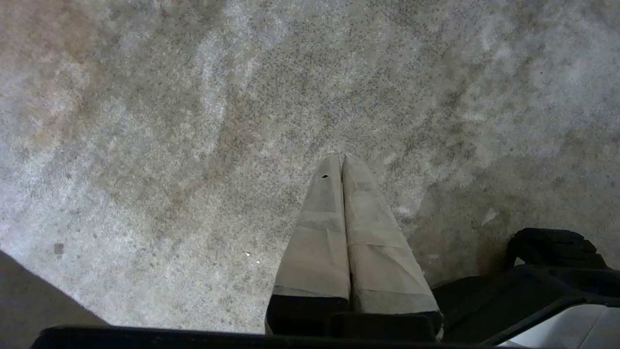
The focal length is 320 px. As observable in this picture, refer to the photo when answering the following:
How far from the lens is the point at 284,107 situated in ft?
1.638

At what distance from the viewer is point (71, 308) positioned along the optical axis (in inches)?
22.96

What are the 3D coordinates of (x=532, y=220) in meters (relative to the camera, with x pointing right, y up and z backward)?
(0.372, -0.069, -0.517)

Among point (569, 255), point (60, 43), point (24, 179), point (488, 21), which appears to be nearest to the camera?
point (569, 255)

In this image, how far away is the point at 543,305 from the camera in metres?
0.292

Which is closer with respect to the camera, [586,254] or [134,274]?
[586,254]

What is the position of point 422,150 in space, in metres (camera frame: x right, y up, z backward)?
(0.182, 0.046, -0.503)

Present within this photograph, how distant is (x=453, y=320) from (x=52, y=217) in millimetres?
657

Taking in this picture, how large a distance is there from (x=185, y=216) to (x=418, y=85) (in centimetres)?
44.2

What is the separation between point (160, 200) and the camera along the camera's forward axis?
0.537m

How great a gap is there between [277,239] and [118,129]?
1.056 ft

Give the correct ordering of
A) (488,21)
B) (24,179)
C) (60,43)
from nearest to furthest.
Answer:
(488,21) → (60,43) → (24,179)

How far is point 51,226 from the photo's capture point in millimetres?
555

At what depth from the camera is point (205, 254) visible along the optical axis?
552 millimetres

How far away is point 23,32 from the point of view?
495 millimetres

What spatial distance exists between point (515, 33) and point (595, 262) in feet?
1.114

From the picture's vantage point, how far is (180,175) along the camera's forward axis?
52.7 cm

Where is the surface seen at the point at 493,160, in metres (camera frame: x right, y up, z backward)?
(0.297, 0.030, -0.501)

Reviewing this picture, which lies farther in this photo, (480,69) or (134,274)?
(134,274)

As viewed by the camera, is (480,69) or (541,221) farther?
(541,221)

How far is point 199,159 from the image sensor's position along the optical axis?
0.520 m

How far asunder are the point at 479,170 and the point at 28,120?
0.751 meters

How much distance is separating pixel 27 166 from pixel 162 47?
319 mm
